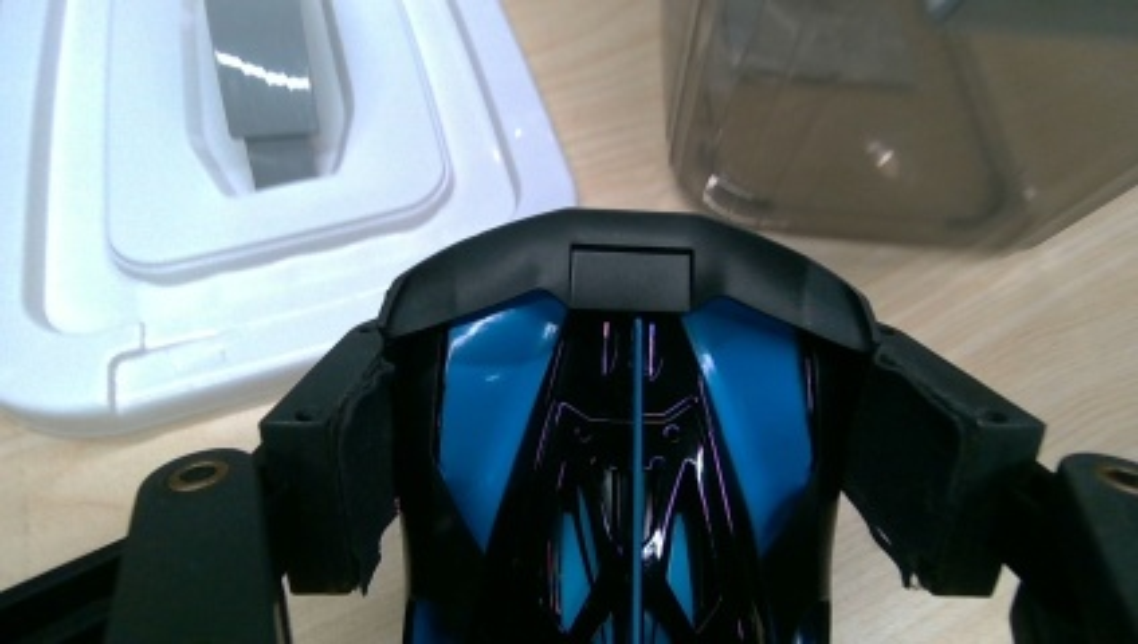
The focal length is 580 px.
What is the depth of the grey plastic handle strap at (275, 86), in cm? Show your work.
Real size ~ 2.4 cm
Edges: (223, 96), (310, 81)
Apparent size = sqrt((310 - 223)**2 + (96 - 81)**2) = 88 px
Depth = focal length * real size / apparent size = 580 * 2.4 / 88 = 15.8 cm
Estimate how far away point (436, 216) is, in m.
0.176
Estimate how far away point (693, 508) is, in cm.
7.8
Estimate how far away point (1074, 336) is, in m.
0.178
